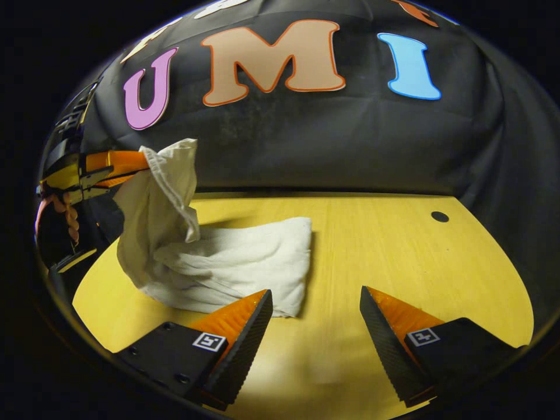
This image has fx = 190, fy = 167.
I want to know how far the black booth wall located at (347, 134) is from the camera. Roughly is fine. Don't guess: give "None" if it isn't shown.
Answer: about 401 millimeters
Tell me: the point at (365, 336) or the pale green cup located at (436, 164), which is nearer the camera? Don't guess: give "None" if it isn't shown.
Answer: None
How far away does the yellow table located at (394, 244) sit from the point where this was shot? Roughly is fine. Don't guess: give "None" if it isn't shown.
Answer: about 316 millimeters
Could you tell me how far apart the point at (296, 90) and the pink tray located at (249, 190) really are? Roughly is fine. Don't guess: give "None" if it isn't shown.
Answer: None
